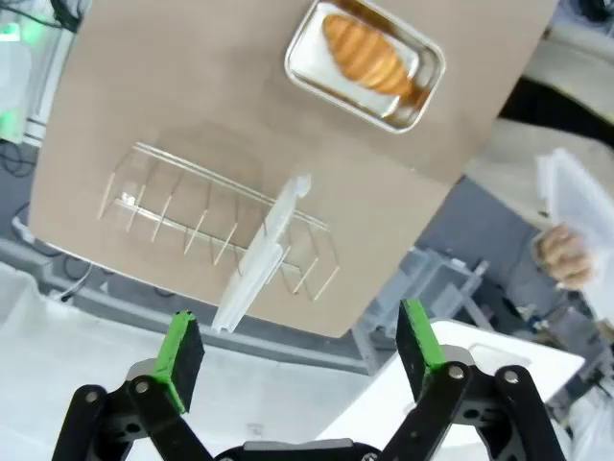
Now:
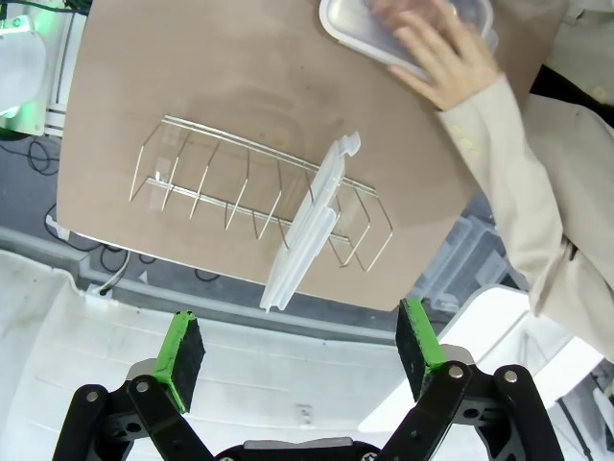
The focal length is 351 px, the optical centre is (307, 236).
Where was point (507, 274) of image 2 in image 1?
[463, 306]
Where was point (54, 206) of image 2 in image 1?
[24, 209]
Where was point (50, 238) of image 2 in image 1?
[14, 239]
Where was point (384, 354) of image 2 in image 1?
[336, 379]
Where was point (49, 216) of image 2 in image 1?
[17, 218]
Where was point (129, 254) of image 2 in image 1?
[92, 265]
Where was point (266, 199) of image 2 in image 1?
[223, 227]
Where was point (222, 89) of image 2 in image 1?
[190, 123]
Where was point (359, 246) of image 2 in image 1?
[307, 276]
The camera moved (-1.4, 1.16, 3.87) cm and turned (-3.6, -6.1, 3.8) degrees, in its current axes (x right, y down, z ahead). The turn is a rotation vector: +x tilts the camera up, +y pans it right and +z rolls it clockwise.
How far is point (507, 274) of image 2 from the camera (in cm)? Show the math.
Same point in image 1: (463, 306)
Lens distortion: too large to triangulate
Depth by eye ≈ 177.8 cm
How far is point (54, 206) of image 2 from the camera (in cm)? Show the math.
Same point in image 1: (24, 209)
Lens distortion: too large to triangulate
Depth by eye ≈ 130.1 cm
